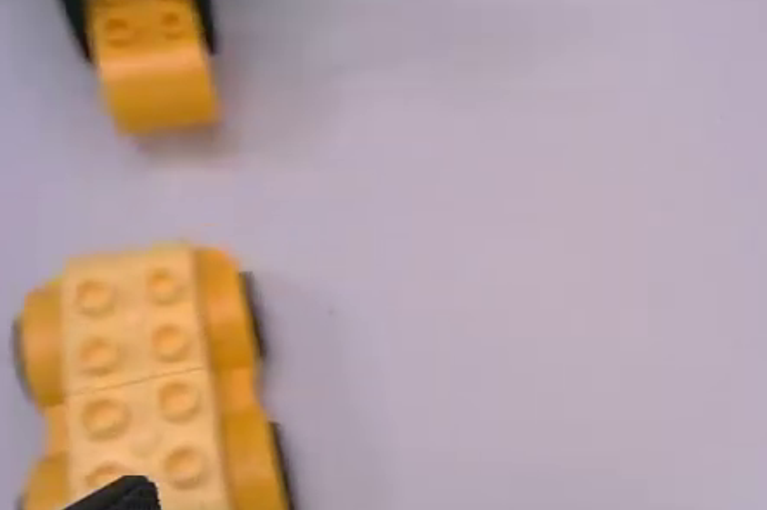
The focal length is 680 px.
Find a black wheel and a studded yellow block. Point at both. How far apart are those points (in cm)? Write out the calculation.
Black wheel: at (279, 445), depth ~ 19.0 cm
Studded yellow block: at (148, 47), depth ~ 21.6 cm
Difference in the image plane ~ 13.0 cm
Depth difference = 21.6 - 19.0 = 2.6 cm
Distance = sqrt(difference in the image plane**2 + depth difference**2) = sqrt(13.0**2 + 2.6**2) = 13.3 cm
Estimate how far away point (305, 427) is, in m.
0.21
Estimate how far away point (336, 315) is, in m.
0.23
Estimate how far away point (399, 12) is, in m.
0.31
